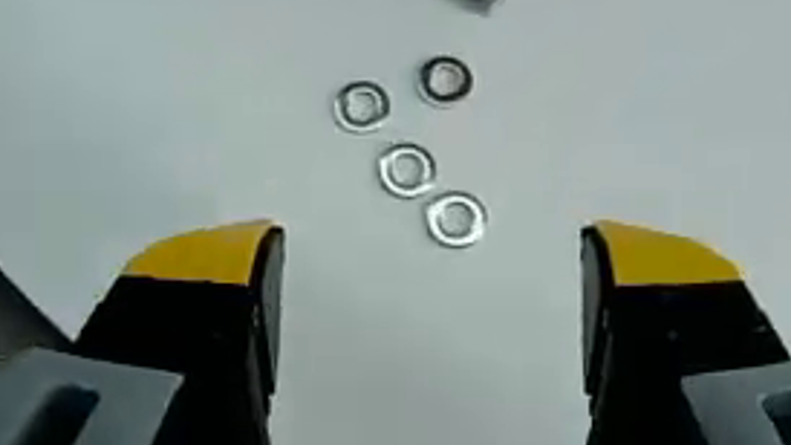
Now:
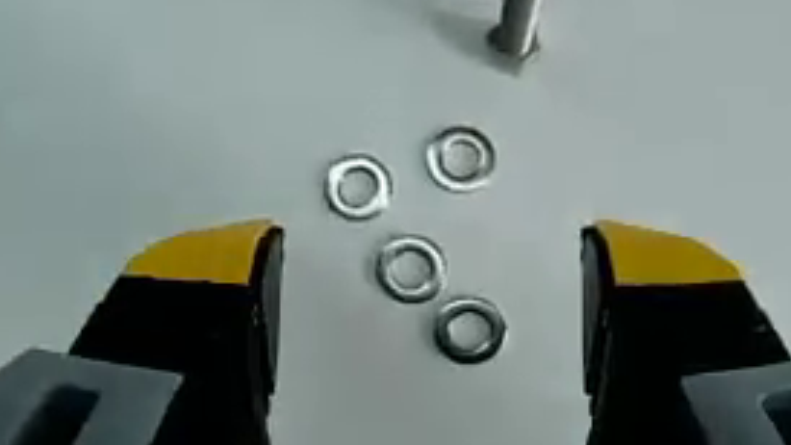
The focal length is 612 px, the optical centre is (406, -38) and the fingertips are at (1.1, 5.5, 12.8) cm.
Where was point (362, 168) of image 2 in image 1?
[364, 92]
